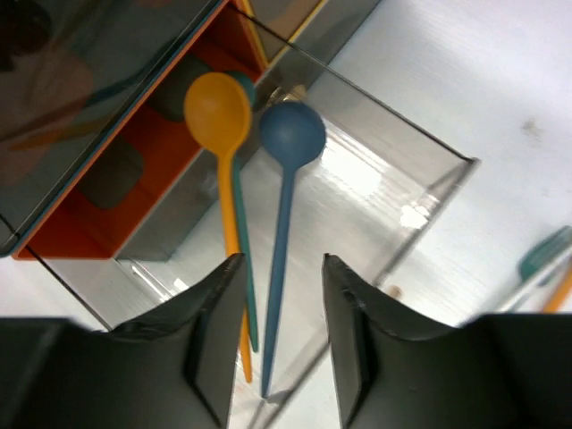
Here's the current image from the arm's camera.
If the gripper stays where it is, which is closer to its fingertips, the teal handle at pixel (252, 315) or the orange spoon at pixel (217, 112)? Answer: The teal handle
If the teal handle at pixel (252, 315) is your reference, is the blue spoon at pixel (291, 134) up or down in this image? Answer: Up
